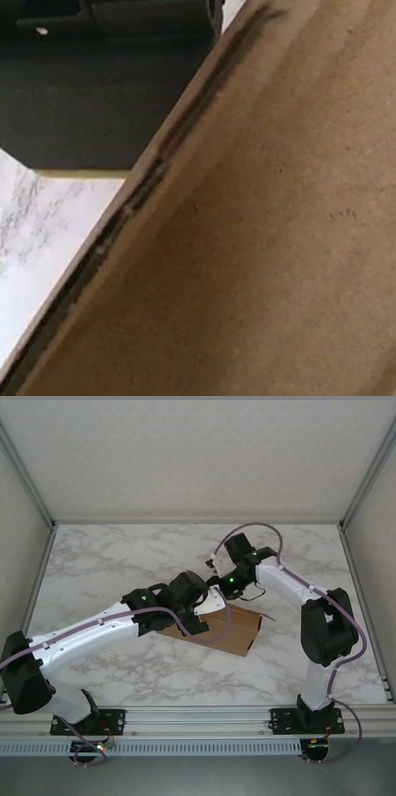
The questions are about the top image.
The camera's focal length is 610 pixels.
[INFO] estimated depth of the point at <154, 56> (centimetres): 10
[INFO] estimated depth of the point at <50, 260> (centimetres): 35
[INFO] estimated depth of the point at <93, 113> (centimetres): 11
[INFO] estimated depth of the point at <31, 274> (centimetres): 35
